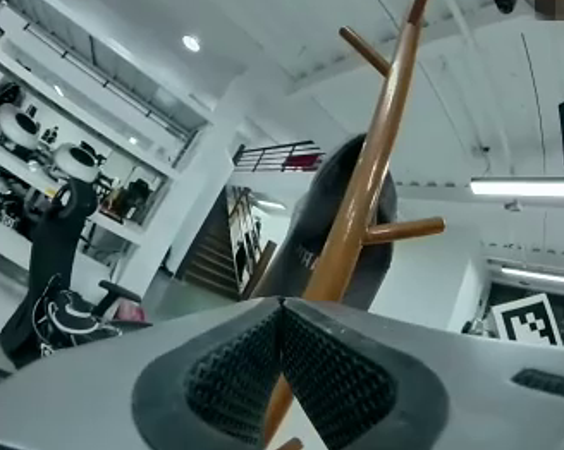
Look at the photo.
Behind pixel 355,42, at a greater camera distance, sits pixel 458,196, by 2.5 m.
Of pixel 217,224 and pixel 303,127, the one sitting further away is pixel 217,224.
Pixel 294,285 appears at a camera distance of 0.3 m.
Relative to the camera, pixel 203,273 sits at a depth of 4.5 m.
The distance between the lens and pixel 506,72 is 1.2 m.
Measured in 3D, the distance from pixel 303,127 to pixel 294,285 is 2.5 m.
